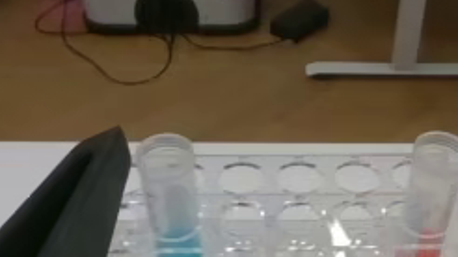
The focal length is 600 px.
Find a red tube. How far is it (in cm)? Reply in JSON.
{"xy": [431, 209], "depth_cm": 33.8}
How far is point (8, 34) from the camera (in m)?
1.993
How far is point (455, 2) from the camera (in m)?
2.286
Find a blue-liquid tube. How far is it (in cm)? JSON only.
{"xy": [174, 213], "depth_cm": 33.2}
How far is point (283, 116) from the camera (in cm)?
171.4
